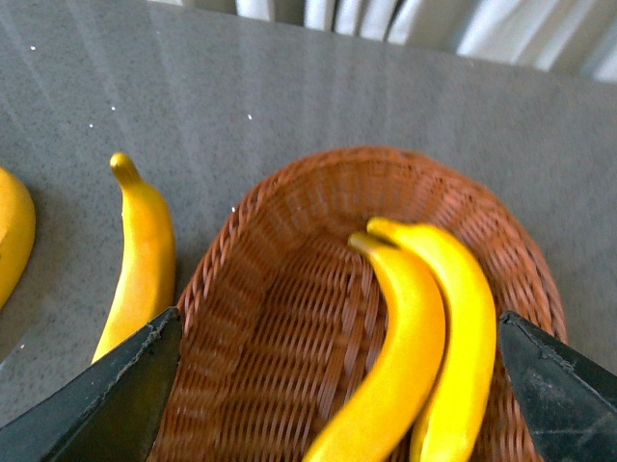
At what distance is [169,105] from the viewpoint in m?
0.430

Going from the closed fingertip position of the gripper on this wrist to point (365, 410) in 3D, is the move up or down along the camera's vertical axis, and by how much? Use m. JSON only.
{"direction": "down", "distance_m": 0.081}

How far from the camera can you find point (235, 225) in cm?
27.9

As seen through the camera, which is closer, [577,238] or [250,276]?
[250,276]

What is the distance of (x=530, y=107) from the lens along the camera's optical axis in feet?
1.558

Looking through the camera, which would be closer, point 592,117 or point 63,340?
point 63,340

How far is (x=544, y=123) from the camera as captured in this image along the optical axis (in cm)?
46.0

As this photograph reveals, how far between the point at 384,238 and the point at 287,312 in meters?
0.098

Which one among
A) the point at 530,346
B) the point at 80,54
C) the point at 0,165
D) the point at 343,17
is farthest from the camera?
the point at 343,17

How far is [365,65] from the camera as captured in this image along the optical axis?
0.496 meters

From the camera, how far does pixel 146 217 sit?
0.281 metres

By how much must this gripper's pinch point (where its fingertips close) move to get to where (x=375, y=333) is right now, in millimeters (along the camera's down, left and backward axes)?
(52, -43, -190)

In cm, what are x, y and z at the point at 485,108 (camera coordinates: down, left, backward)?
(-15.6, -21.6, -46.7)

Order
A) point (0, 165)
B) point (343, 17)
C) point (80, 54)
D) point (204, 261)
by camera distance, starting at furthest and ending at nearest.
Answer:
point (343, 17) → point (80, 54) → point (0, 165) → point (204, 261)

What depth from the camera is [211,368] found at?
0.255m

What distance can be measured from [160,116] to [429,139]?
0.982 feet

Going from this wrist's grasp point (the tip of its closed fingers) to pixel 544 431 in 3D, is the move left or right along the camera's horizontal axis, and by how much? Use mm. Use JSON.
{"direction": "right", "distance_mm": 44}

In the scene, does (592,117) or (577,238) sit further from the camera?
(592,117)

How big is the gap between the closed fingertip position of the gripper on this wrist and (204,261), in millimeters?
177

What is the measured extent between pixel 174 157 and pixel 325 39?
280 millimetres

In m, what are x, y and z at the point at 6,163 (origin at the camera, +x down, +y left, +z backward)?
(-0.071, 0.294, -0.370)

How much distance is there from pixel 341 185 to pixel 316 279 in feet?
0.271

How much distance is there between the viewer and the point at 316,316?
0.973 feet

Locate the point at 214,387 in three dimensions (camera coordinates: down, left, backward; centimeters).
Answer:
(10.2, 6.3, -25.6)

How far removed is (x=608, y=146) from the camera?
44.6 cm

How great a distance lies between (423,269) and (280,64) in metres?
0.337

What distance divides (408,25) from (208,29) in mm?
267
